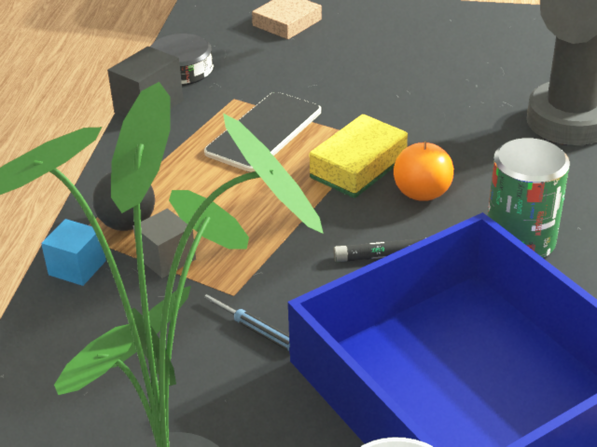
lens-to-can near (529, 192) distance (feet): 3.4
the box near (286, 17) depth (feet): 4.8
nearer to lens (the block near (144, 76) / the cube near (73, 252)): cube
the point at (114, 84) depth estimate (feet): 4.3
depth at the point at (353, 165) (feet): 3.8
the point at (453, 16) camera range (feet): 5.0
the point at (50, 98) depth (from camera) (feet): 8.3
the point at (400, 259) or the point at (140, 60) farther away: point at (140, 60)
